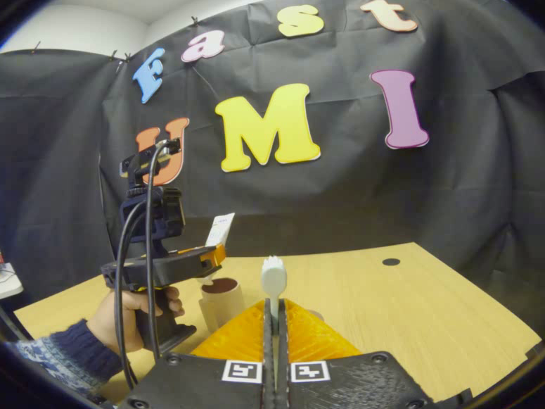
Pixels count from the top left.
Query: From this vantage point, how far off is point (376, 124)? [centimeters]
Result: 61.1cm.
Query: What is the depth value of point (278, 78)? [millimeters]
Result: 720mm.
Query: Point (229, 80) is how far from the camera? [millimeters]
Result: 782mm.
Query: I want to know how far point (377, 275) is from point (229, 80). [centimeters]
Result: 94.0cm.
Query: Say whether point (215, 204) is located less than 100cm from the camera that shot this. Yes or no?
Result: Yes.
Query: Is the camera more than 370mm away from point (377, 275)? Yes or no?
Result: Yes.
